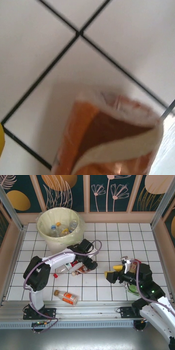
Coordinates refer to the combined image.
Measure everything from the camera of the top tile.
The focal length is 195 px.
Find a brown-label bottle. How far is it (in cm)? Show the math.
Pixel: (107, 139)
Opposite edges: (64, 129), (154, 158)
Size in the image = √((154 − 64)² + (158 − 129)²) = 95 px
Actual size ≈ 5.1 cm
Depth = focal length × actual size / size in the image = 195 × 5.1 / 95 = 10.5 cm
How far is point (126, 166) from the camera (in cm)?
10.1
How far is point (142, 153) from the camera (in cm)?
10.0
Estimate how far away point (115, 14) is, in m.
0.17
